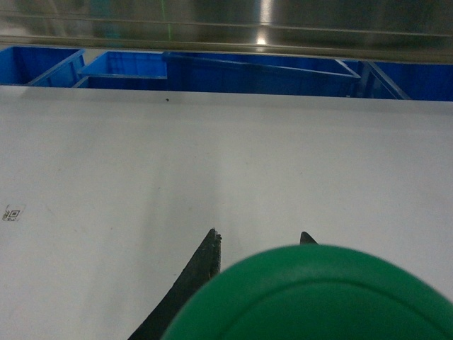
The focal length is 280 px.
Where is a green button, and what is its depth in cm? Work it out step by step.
Pixel: (311, 297)
Edge pixels: (197, 291), (436, 291)
Apparent size = 436 - 197 = 239 px
True size ≈ 4.9 cm
Distance = focal length * true size / apparent size = 280 * 4.9 / 239 = 5.7 cm
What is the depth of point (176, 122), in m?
0.39
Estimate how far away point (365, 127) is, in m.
0.40
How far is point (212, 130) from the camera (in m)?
0.38
